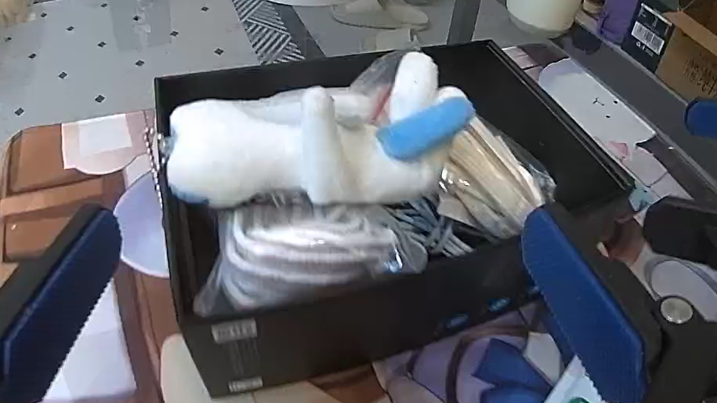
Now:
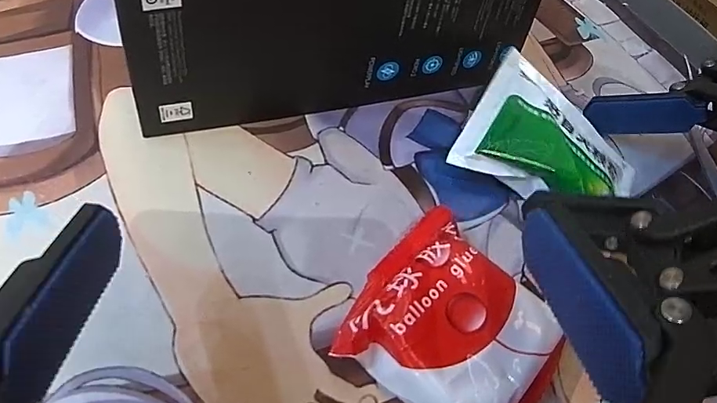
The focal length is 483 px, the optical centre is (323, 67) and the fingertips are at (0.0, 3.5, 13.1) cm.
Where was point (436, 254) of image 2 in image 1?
out of view
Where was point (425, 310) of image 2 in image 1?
out of view
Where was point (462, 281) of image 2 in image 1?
out of view
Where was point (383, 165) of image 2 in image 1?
out of view
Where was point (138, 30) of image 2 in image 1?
[209, 350]
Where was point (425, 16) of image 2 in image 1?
[500, 280]
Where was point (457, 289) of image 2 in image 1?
out of view
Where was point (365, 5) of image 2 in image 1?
[440, 291]
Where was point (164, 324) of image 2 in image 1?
out of view
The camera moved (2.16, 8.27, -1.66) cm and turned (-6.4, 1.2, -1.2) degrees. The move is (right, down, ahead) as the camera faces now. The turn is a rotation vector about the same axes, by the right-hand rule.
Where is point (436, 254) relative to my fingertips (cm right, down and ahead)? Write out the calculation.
Same point in image 1: out of view, so can't triangulate
Depth by eye ≈ 12.9 cm
Right of the camera ≈ 3.3 cm
Down from the camera ≈ 5.4 cm
From the fingertips = (right, down, depth) − fingertips = (3.3, 5.4, 12.9) − (0.0, 3.5, 13.1) = (3.3, 1.9, -0.2) cm
Is that point where the fingertips would close? maybe
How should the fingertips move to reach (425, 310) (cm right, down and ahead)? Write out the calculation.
Same point in image 1: out of view, so can't triangulate
Depth by eye ≈ 11.7 cm
Right of the camera ≈ 2.7 cm
Down from the camera ≈ 6.6 cm
From the fingertips = (right, down, depth) − fingertips = (2.7, 6.6, 11.7) − (0.0, 3.5, 13.1) = (2.7, 3.1, -1.4) cm
Is that point where the fingertips would close? no
